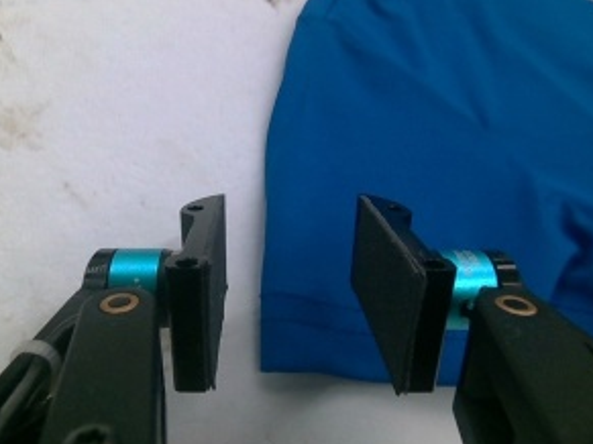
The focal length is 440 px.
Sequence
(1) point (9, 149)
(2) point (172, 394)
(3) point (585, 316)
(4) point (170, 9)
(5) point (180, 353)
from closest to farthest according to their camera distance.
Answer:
(5) point (180, 353) → (2) point (172, 394) → (1) point (9, 149) → (3) point (585, 316) → (4) point (170, 9)

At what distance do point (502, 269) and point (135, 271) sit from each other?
0.217 ft

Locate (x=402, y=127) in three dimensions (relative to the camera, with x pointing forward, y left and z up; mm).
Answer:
(172, -39, 36)

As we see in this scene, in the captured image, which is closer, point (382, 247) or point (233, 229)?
point (382, 247)

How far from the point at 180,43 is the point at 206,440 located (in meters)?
0.141

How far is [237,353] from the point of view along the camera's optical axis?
111mm

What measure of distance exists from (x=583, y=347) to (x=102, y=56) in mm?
162

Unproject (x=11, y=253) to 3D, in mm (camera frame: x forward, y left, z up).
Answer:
(108, 74, -8)

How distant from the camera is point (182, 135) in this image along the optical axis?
144mm

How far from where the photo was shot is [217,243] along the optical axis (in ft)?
0.284

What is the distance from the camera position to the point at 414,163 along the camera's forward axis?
0.164m

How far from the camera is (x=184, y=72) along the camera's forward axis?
161mm

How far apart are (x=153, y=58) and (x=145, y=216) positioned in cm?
7.1

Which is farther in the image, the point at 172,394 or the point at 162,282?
the point at 172,394

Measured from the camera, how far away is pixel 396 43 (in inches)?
7.93

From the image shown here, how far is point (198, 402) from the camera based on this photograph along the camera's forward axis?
102 millimetres

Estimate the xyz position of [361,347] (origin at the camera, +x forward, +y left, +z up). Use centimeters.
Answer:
(12.2, -1.7, -3.4)

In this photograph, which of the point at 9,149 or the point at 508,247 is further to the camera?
the point at 508,247

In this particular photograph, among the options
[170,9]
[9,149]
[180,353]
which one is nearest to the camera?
[180,353]

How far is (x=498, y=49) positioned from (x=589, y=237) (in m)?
0.104

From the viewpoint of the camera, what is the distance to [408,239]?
3.41 inches

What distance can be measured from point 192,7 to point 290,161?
89 mm

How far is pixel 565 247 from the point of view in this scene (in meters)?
0.161
